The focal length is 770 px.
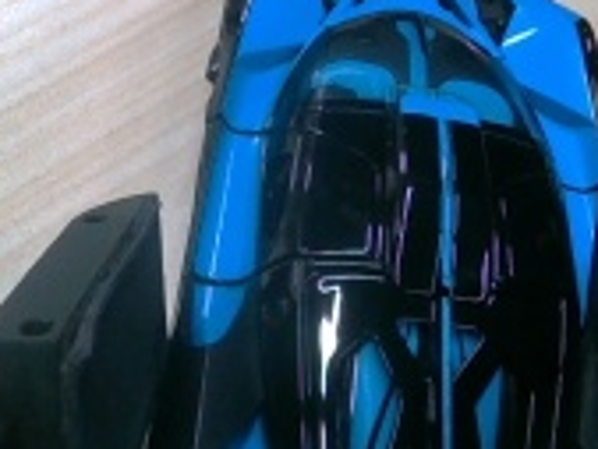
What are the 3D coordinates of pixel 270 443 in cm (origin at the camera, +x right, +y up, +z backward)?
(-0.3, -2.3, -8.0)

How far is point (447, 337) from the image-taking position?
0.272 ft

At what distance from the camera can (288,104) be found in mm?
99

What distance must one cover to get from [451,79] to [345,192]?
2.6 cm

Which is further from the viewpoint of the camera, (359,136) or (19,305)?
(359,136)

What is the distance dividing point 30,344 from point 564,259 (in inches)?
2.37

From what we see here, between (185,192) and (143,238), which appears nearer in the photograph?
(143,238)

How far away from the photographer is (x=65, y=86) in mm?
141

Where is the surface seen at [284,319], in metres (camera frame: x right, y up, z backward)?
(-0.002, -0.010, -0.084)

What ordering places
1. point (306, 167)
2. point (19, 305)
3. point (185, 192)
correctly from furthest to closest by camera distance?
point (185, 192) → point (306, 167) → point (19, 305)

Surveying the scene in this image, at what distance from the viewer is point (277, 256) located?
87 mm

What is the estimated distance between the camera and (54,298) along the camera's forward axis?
71mm

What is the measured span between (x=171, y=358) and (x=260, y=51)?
0.144ft

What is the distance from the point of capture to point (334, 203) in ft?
0.293

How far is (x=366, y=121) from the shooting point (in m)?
0.096

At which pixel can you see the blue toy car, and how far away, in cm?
(405, 309), 8.4 cm

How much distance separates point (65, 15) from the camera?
0.150 m
